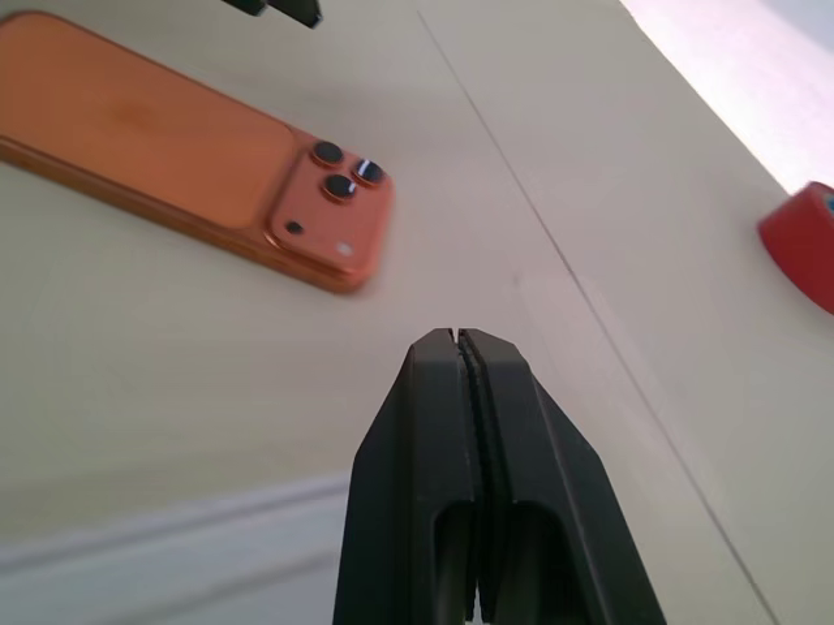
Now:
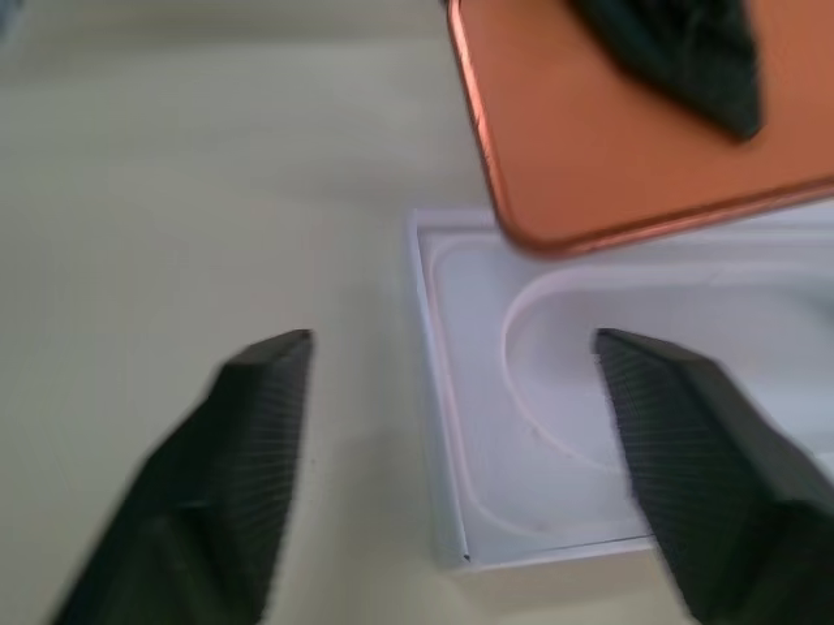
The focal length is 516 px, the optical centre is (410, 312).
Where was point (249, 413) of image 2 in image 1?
on the gripper
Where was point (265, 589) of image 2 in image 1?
on the gripper
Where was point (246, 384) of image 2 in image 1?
on the gripper
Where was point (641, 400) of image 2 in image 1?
on the gripper
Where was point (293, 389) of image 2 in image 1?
on the gripper
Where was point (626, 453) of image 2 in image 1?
on the gripper
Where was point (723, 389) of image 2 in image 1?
on the gripper
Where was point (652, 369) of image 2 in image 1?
on the gripper
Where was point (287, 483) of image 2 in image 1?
on the gripper
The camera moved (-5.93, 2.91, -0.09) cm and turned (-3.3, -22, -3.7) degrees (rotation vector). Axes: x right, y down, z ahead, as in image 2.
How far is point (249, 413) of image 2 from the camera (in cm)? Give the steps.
In image 1: it moves with the camera, so can't triangulate
Depth ~ 6.8 cm
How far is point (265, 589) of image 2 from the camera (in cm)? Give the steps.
In image 1: it moves with the camera, so can't triangulate
Depth ~ 7.0 cm
